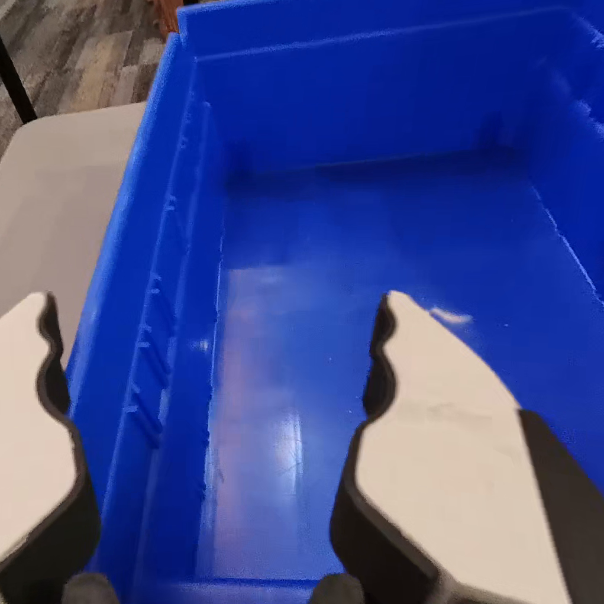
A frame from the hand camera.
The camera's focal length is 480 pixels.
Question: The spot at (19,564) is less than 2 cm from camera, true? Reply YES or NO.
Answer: NO

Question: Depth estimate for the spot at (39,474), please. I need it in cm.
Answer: approx. 7 cm

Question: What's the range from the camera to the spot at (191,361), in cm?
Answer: approx. 20 cm

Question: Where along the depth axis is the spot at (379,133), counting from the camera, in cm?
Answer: approx. 32 cm

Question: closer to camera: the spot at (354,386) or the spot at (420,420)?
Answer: the spot at (420,420)

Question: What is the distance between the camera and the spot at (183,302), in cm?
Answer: approx. 20 cm

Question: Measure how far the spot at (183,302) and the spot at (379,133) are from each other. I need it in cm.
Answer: approx. 19 cm

